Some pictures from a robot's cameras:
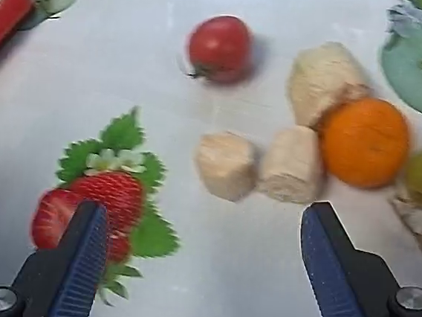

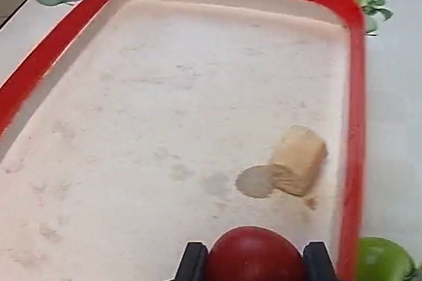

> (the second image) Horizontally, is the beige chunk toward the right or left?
right
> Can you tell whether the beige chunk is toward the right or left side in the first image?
right
